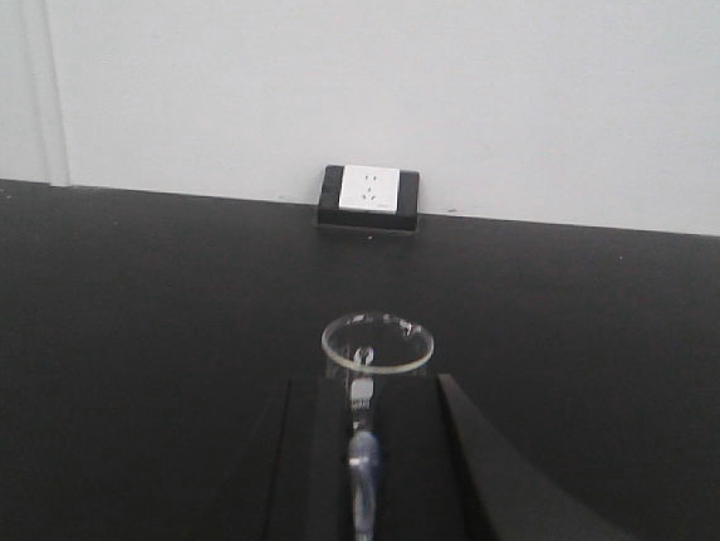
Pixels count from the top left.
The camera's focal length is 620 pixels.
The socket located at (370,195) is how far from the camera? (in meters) 0.889
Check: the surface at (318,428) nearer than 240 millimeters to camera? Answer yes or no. yes
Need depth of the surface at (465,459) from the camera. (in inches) 3.5
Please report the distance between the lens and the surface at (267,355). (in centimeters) 56.5
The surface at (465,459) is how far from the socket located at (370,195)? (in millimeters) 811
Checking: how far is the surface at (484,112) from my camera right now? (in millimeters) 884
